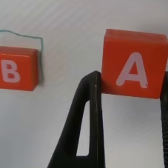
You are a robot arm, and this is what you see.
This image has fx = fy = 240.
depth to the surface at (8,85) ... 19 centimeters
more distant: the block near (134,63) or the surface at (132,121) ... the surface at (132,121)
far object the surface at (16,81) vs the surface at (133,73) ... the surface at (16,81)
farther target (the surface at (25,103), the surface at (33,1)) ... the surface at (25,103)
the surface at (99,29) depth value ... 17 centimeters
